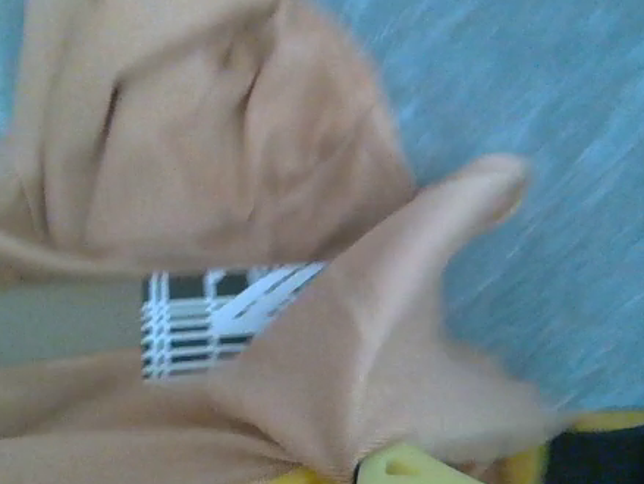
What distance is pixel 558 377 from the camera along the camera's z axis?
0.984 ft

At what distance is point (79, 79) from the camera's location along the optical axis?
0.642ft

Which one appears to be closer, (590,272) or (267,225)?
(267,225)

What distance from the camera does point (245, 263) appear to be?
0.724 feet

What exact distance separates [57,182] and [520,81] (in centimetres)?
22.0

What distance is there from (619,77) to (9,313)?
0.325 meters

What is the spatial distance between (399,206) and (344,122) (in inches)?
1.67

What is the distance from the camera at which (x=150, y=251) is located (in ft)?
0.674

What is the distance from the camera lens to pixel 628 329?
32.6cm

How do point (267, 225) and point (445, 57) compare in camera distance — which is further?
point (445, 57)

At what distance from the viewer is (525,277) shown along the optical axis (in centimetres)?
29.0

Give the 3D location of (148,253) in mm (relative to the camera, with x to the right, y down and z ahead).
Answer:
(-61, 4, 205)

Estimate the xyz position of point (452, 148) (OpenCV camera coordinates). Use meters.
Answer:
(0.062, -0.044, 0.271)

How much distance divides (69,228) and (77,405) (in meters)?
0.059

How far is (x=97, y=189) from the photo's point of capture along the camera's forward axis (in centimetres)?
19.9

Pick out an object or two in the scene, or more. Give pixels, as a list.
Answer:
- t-shirt [368, 361]
- white striped label [213, 317]

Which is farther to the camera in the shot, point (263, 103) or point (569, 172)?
point (569, 172)

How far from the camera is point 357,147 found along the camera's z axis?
9.52 inches
